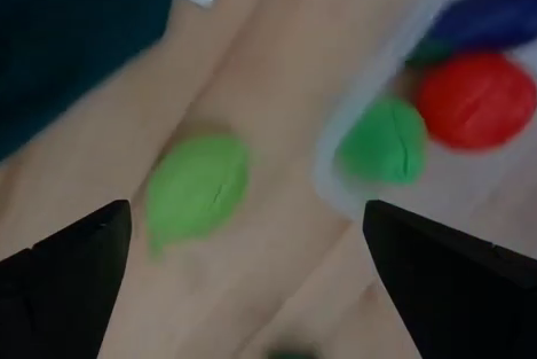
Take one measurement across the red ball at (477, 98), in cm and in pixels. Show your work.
Physical size ≈ 5.1 cm
Endpoints: (457, 57), (500, 144)
Size in pixels = √((500 − 457)² + (144 − 57)²) = 97 px
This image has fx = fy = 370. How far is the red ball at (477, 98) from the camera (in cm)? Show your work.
Distance = focal length × physical size / size in pixels = 370 × 5.1 / 97 = 19.5 cm
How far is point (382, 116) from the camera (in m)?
0.186
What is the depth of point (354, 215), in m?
0.254
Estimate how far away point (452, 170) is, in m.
0.246
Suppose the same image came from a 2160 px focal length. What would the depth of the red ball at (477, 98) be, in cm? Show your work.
Distance = focal length × physical size / size in pixels = 2160 × 5.1 / 97 = 113.6 cm
